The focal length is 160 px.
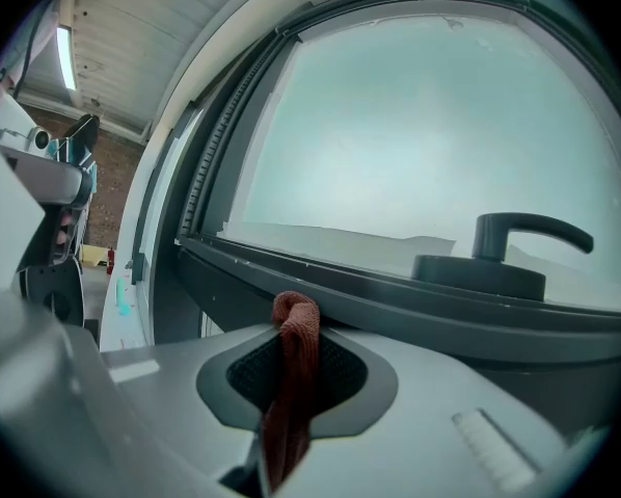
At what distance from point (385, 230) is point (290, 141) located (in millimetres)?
225

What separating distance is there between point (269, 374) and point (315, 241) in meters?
0.146

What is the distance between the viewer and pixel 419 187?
0.461ft

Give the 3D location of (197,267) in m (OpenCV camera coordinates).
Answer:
(-0.170, 0.029, 0.205)

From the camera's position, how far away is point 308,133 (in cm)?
22.6

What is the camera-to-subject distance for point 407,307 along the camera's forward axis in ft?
0.269

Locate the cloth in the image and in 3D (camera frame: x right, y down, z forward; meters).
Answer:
(297, 320), at (-0.008, 0.043, 0.090)

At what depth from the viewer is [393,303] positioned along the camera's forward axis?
86 mm

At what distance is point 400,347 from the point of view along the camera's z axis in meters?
0.067

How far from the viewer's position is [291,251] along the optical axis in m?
0.210

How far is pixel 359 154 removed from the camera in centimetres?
17.8

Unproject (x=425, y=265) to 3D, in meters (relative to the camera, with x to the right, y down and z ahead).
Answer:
(0.085, 0.013, 0.102)

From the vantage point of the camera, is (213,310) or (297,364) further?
(213,310)

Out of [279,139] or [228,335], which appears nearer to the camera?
[228,335]

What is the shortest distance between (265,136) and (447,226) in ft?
1.170

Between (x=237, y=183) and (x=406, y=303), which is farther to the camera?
(x=237, y=183)

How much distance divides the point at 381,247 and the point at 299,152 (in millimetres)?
195

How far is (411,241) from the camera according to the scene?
13.9cm
